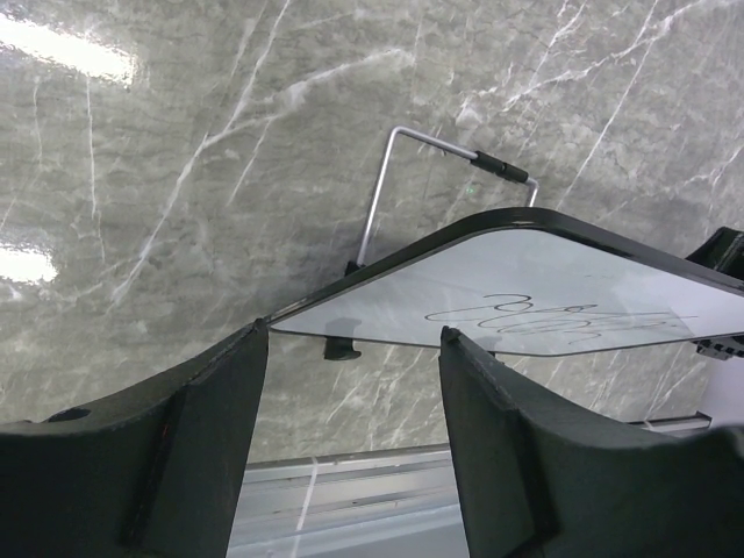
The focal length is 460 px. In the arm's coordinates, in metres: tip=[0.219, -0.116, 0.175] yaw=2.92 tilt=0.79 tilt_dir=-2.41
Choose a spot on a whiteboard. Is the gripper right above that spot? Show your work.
Whiteboard: at (533, 291)
Where the gripper would land: (230, 249)
Gap right in the picture ≈ 0.092 m
Gap up in the picture ≈ 0.001 m
Picture right, in the arm's axes = (cos(yaw), sin(yaw)) = (cos(2.92), sin(2.92)) = (-0.976, 0.220)
Picture up, in the arm's axes = (-sin(yaw), cos(yaw)) = (-0.220, -0.976)
Move = gap right × picture right + gap up × picture up = 0.092 × (-0.976, 0.220) + 0.001 × (-0.220, -0.976) = (-0.090, 0.019) m
Goal = tip + move = (0.219, -0.116) + (-0.090, 0.019) = (0.129, -0.097) m
Length of the move = √((-0.090)² + 0.019²) = 0.092 m
Lined up (within 0.02 m)? 0.092 ≥ 0.02, so no
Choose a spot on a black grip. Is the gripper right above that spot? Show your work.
Black grip: at (484, 162)
Where the gripper would land: (230, 249)
Gap right in the picture ≈ 0.203 m
Gap up in the picture ≈ 0.055 m
Picture right, in the arm's axes = (cos(yaw), sin(yaw)) = (cos(2.92), sin(2.92)) = (-0.976, 0.220)
Picture up, in the arm's axes = (-sin(yaw), cos(yaw)) = (-0.220, -0.976)
Move = gap right × picture right + gap up × picture up = 0.203 × (-0.976, 0.220) + 0.055 × (-0.220, -0.976) = (-0.210, -0.009) m
Goal = tip + move = (0.219, -0.116) + (-0.210, -0.009) = (0.009, -0.125) m
Length of the move = √((-0.210)² + (-0.009)²) = 0.210 m
Lined up (within 0.02 m)? 0.210 ≥ 0.02, so no
